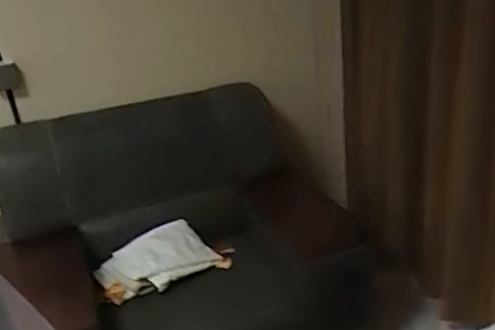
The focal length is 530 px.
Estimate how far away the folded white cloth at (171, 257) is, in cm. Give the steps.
Opposite edges: (103, 294), (233, 249)
Actual span: about 42.9 cm
Apparent span = sqrt((233 - 103)^2 + (294 - 249)^2) = 138 px
Distance from the camera = focal length * actual span / apparent span = 530 * 42.9 / 138 = 164.8 cm
